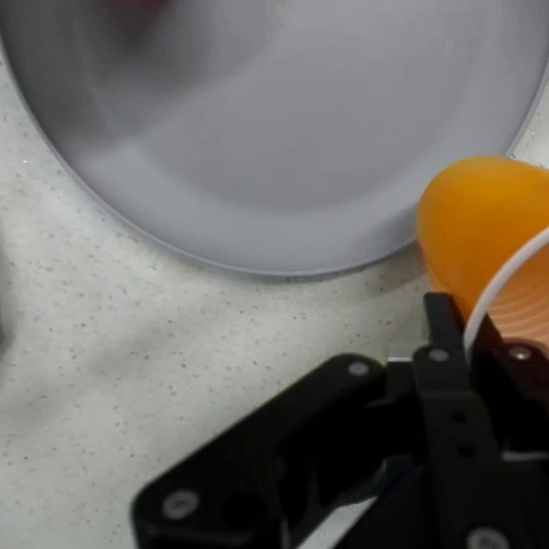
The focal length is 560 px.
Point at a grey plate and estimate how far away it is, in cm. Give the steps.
Location: (256, 121)
Opposite edges: (46, 137), (517, 137)
Size in the image = 517 − 46 = 471 px
Physical size ≈ 23.8 cm
Depth = focal length × physical size / size in the image = 560 × 23.8 / 471 = 28.3 cm
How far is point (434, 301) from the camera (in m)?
0.161
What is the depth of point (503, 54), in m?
0.280
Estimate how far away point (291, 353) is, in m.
0.324
